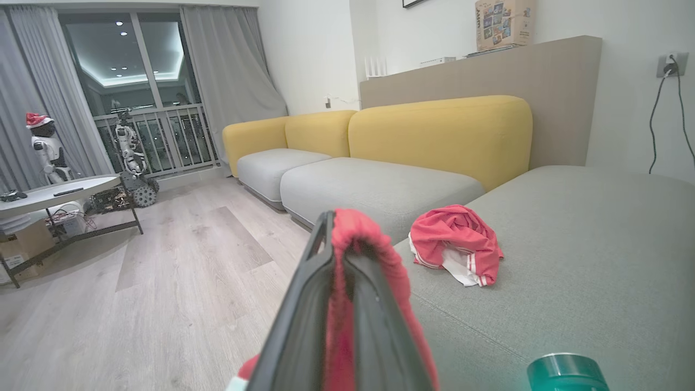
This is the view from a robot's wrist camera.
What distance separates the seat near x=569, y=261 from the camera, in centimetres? ~52.3 centimetres
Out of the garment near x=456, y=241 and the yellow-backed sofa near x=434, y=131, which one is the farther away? the yellow-backed sofa
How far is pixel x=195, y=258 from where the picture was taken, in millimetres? ~1493 millimetres
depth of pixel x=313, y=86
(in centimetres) ~294.6 centimetres
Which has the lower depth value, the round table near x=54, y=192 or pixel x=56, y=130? the round table near x=54, y=192
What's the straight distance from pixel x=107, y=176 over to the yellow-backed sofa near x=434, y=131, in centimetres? ~222.3 centimetres
